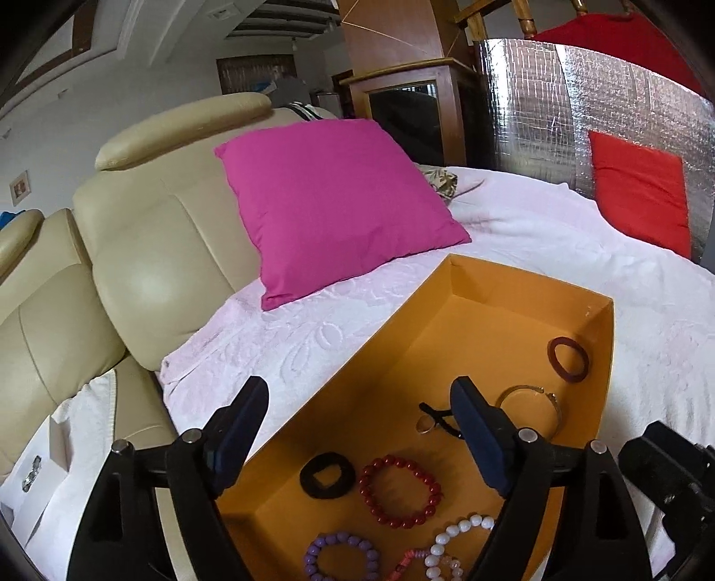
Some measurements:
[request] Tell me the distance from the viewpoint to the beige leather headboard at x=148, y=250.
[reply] About 15.0 inches
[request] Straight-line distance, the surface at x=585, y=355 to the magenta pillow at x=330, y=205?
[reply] About 15.5 inches
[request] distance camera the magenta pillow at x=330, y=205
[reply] About 15.7 inches
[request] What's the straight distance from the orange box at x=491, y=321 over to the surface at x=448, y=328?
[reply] About 2.0 inches
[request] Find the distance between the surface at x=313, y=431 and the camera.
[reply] About 8.2 inches
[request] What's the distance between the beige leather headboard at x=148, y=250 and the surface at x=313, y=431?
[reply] About 17.0 inches
